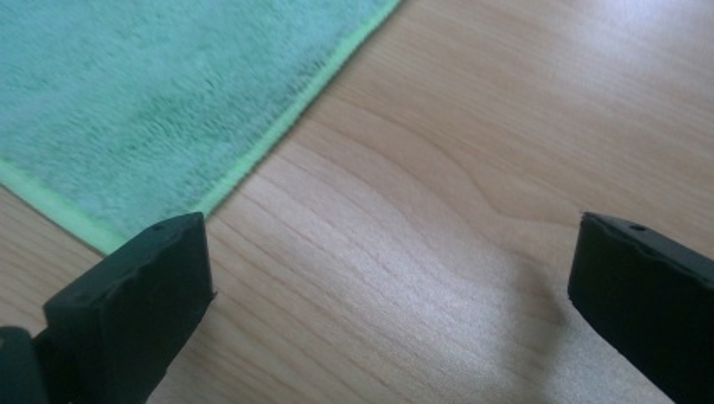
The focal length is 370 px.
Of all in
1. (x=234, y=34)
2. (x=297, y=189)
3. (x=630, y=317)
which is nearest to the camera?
(x=630, y=317)

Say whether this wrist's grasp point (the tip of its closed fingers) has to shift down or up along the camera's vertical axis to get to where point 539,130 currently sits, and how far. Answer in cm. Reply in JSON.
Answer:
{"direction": "up", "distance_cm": 3.3}

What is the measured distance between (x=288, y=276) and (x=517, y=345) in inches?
2.54

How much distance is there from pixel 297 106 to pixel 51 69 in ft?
0.319

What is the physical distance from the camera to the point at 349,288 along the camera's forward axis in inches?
4.04

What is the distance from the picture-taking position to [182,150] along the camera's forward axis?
0.402 ft

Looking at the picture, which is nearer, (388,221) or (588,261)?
(588,261)

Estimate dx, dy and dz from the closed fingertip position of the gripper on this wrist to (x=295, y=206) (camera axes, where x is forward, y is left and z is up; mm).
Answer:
(1, 28, 7)

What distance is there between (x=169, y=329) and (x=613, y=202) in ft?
0.416

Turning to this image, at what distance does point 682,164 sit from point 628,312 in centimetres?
8.1

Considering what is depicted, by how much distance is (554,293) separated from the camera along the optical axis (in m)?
0.101

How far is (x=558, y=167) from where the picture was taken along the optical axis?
0.390 feet

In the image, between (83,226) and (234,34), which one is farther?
(234,34)

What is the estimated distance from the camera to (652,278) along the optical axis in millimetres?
64

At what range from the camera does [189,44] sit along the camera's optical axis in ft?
0.471

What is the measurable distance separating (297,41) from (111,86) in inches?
2.80

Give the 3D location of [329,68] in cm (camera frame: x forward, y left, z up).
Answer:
(13.8, 1.0, 5.1)

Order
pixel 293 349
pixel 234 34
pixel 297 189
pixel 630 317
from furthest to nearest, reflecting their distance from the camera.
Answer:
1. pixel 234 34
2. pixel 297 189
3. pixel 293 349
4. pixel 630 317

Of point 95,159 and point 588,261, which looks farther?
point 95,159

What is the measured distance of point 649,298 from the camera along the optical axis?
0.065m

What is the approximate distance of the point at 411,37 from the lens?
14.5 centimetres

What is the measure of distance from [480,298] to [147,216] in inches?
4.01

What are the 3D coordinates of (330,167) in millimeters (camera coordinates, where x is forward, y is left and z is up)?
(119, 8, 12)

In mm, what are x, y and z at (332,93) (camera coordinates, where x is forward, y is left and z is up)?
(133, 8, 40)

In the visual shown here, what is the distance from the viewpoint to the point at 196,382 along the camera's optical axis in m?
0.092

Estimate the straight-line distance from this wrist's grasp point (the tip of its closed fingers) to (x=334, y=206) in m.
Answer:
0.017

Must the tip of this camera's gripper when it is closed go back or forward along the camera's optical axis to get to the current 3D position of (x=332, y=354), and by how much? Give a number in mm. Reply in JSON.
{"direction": "back", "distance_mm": 17}
